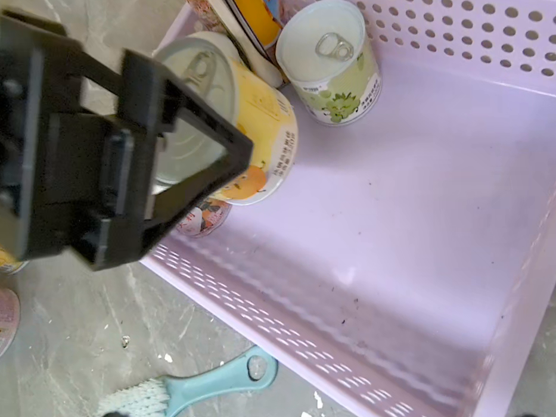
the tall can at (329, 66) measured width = 3 in
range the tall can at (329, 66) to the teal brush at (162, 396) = 11 in
